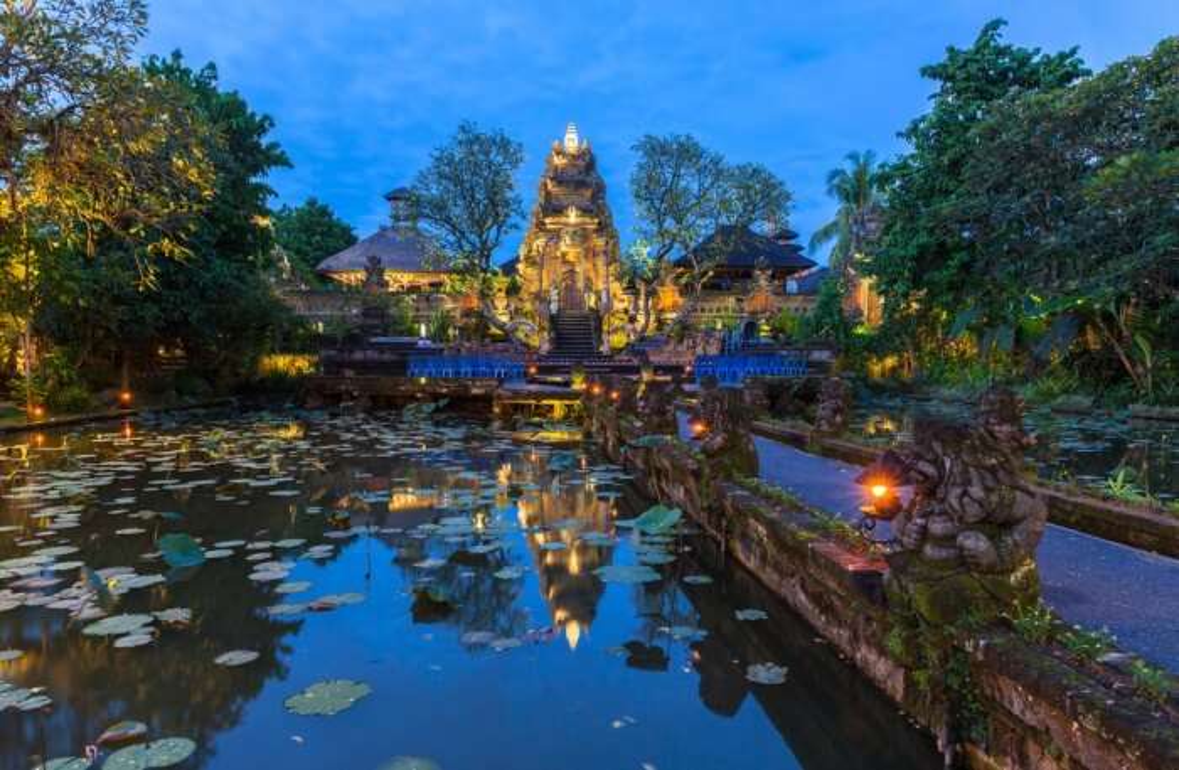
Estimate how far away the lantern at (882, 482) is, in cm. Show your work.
Edges: (886, 453), (886, 519)
Actual size ≈ 27.1 cm
Apparent size = 519 − 453 = 66 px
Focal length ≈ 690 px
Distance from the camera = focal length × actual size ÷ apparent size = 690 × 27.1 ÷ 66 = 283.3 cm
